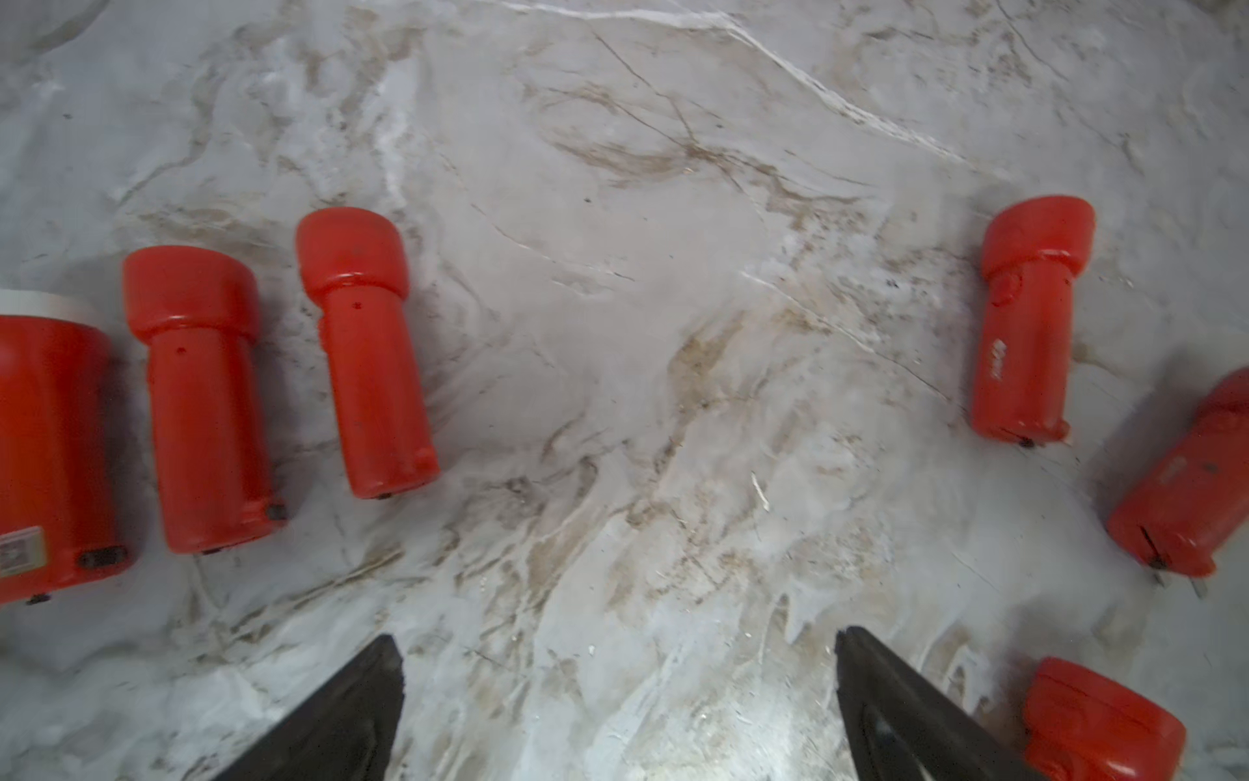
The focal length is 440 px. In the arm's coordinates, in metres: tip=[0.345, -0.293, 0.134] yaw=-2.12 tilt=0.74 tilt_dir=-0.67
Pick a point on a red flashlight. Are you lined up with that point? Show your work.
Red flashlight: pixel (192, 299)
Spot straight below the gripper: (592, 587)
Gap right in the image ≈ -0.173 m
Gap up in the image ≈ 0.116 m
Image right, in the arm's axes = (cos(yaw), sin(yaw)) = (cos(-2.12), sin(-2.12)) = (-0.522, -0.853)
Image up, in the arm's axes = (-sin(yaw), cos(yaw)) = (0.853, -0.522)
Move = gap right × image right + gap up × image up = -0.173 × (-0.522, -0.853) + 0.116 × (0.853, -0.522) = (0.189, 0.087) m
New position = tip + move = (0.345, -0.293) + (0.189, 0.087) = (0.534, -0.206) m
Distance to move = √(0.189² + 0.087²) = 0.208 m
Lined up (within 0.02 m)? 0.208 ≥ 0.02, so no
